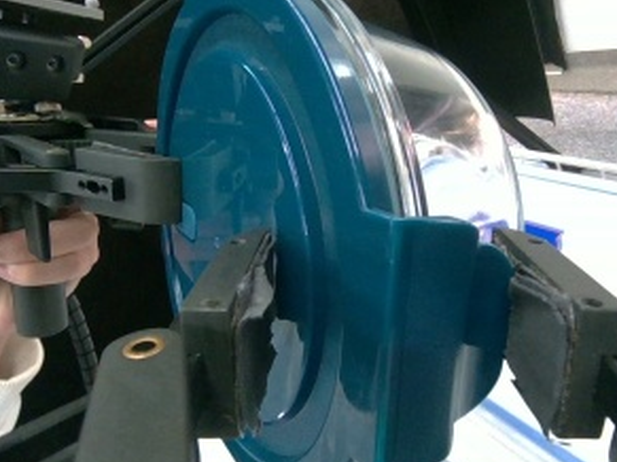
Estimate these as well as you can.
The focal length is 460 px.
**What is the depth value of point (x=384, y=291)?**
About 71 millimetres.

**Compute the depth of point (x=497, y=41) in camera coordinates.**
About 1365 millimetres.

**How far away from the viewer does point (x=215, y=32) sit?**
About 136 millimetres.

**What's the distance to point (x=552, y=403) from the camera position?**
About 70 millimetres.

